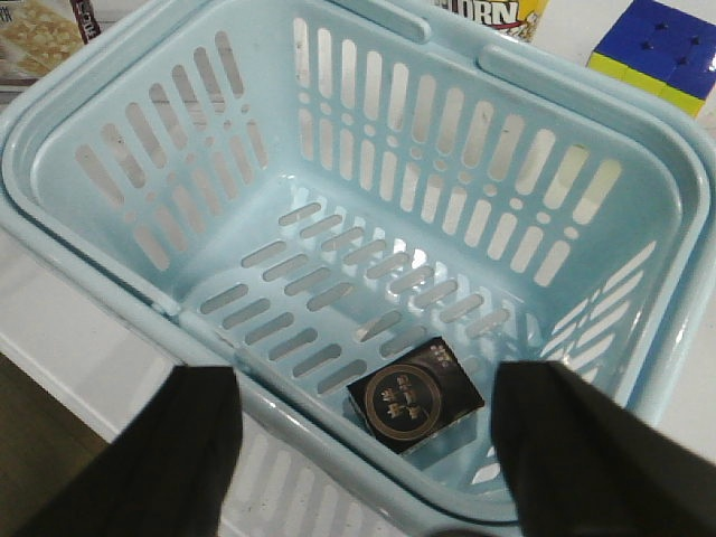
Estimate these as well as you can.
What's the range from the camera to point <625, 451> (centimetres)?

7.9 cm

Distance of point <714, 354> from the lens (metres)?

0.404 m

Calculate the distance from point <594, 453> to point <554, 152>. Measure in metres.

0.254 m

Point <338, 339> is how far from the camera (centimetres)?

40.4 cm

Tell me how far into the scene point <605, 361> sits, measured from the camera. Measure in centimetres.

23.2 cm

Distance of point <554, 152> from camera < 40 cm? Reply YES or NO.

YES

